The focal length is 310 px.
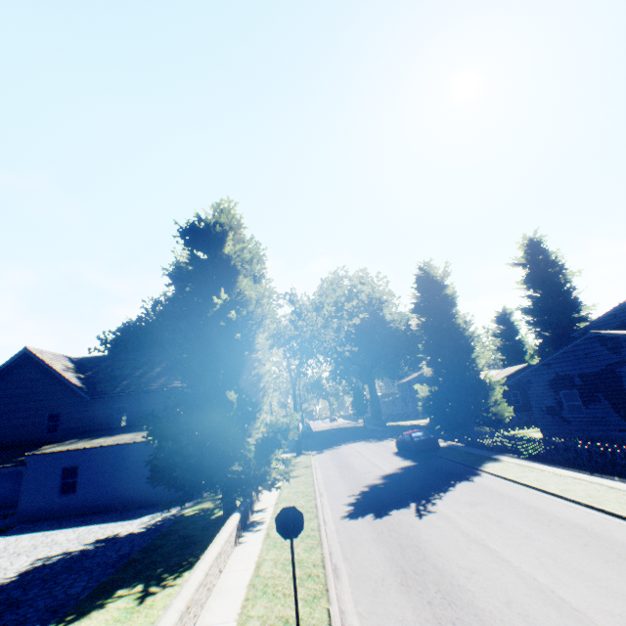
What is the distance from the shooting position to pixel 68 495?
1777cm

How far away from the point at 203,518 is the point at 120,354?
70.9 ft

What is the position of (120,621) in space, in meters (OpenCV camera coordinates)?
(-4.35, 6.98, 7.08)

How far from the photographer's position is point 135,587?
8547mm

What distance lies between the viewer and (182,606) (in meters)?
5.95

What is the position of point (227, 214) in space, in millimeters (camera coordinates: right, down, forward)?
(-4670, -5364, 17078)

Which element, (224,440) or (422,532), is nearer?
(422,532)

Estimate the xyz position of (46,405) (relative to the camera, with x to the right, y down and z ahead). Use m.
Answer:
(-20.33, 7.05, 23.88)

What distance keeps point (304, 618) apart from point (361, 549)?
3.51 metres

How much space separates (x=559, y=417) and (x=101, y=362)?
3650 cm

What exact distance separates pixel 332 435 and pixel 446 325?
99.3ft

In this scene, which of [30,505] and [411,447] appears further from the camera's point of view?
[411,447]

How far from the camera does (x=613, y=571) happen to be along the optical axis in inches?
268

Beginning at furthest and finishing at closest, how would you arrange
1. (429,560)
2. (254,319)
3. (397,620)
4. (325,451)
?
(325,451)
(254,319)
(429,560)
(397,620)

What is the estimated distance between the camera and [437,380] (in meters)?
26.8

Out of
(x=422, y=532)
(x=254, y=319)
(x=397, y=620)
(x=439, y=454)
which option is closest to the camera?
(x=397, y=620)

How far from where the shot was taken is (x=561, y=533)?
28.9 ft

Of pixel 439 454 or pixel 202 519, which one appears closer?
pixel 202 519

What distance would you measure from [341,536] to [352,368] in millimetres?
61250

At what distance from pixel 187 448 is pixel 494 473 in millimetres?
14560

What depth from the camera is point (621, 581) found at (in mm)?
6461

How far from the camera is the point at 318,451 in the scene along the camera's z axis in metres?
32.2

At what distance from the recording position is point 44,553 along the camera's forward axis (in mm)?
11969
